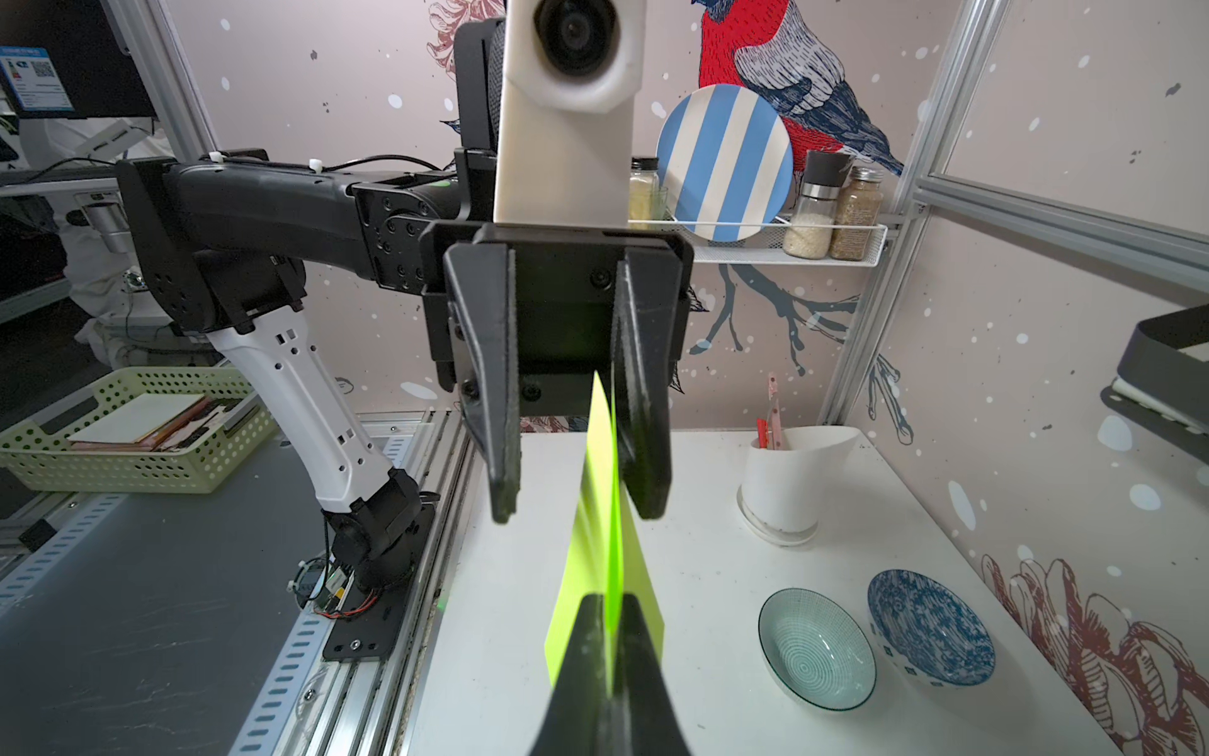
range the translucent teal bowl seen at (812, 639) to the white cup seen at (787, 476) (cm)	16.7
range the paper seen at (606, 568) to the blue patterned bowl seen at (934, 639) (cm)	60.4
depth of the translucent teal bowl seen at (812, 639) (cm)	46.9
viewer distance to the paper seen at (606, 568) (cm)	8.7
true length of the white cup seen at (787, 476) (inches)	6.5
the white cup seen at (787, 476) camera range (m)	0.538
